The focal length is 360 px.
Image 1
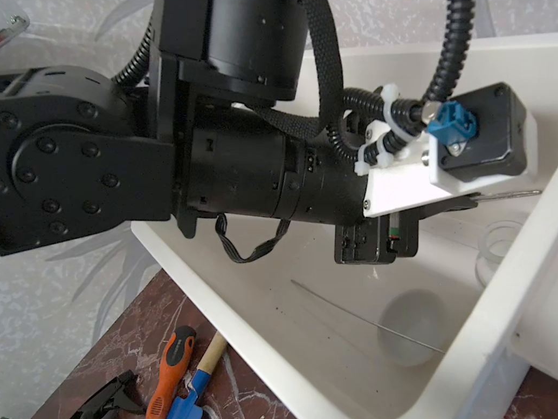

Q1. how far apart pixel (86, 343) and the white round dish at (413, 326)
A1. 581 millimetres

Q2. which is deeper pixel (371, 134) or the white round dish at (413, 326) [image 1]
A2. the white round dish at (413, 326)

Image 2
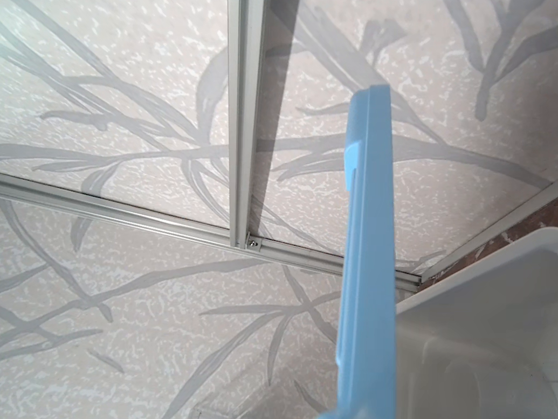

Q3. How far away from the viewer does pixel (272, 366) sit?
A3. 703 millimetres

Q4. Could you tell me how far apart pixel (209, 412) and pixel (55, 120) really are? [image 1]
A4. 330 millimetres

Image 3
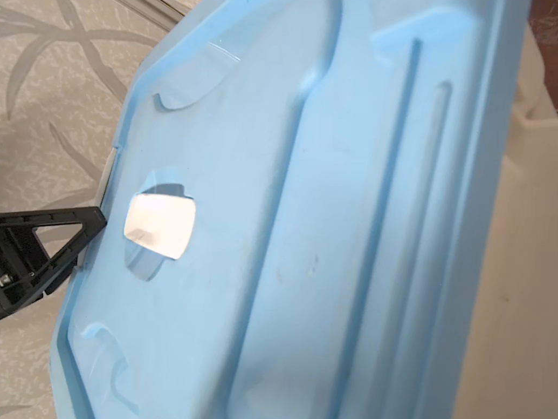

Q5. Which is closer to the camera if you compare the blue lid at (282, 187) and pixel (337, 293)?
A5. pixel (337, 293)

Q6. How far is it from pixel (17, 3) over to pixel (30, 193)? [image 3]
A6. 260 millimetres

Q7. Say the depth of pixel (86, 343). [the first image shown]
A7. 662 millimetres

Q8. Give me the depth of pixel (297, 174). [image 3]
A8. 115 millimetres

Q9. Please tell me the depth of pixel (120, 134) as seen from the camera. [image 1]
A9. 169 millimetres

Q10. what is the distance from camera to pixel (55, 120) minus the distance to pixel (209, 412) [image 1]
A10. -233 millimetres

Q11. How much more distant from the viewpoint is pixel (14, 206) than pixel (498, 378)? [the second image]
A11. 398 millimetres

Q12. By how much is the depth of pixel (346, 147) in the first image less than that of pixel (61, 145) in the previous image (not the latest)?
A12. 451 millimetres

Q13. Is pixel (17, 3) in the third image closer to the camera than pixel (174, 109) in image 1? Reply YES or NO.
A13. NO

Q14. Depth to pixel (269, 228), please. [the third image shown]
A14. 119 millimetres

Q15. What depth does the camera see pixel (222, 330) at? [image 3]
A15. 124 millimetres

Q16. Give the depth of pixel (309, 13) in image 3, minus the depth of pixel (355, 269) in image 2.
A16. 48 millimetres

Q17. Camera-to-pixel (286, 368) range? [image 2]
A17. 703 millimetres

